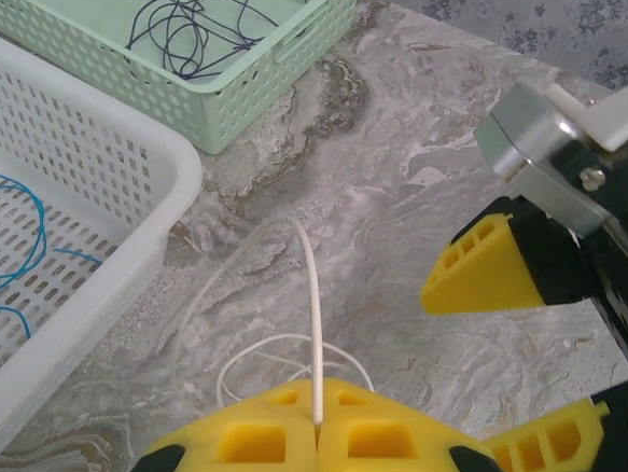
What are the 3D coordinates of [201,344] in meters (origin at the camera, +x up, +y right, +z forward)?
(-0.074, -0.076, 0.285)

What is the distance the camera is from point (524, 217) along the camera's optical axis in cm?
19.5

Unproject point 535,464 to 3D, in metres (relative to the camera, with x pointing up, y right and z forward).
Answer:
(-0.069, 0.066, 0.124)

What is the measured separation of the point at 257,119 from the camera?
39.6cm

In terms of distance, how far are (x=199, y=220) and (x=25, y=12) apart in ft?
0.74

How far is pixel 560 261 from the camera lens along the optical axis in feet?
0.67

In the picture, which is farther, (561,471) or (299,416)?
(561,471)

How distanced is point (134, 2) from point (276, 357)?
0.42 metres

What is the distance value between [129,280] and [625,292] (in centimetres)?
19.4

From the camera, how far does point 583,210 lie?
0.12 metres

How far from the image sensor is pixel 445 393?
281mm

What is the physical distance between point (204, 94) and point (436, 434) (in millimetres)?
279

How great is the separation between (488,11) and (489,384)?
46.5cm

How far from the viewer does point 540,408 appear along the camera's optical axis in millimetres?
280

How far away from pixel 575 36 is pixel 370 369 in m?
0.48

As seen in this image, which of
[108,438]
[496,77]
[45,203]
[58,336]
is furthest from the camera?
[496,77]

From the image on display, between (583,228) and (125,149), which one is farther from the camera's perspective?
(125,149)

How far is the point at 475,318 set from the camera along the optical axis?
310mm

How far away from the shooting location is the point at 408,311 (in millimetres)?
309

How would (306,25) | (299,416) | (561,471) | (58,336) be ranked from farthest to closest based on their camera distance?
(306,25) > (58,336) > (561,471) > (299,416)

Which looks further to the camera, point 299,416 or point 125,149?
point 125,149

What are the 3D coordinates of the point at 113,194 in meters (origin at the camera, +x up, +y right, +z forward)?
(0.029, -0.141, 0.296)

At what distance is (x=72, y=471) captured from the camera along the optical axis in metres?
0.24
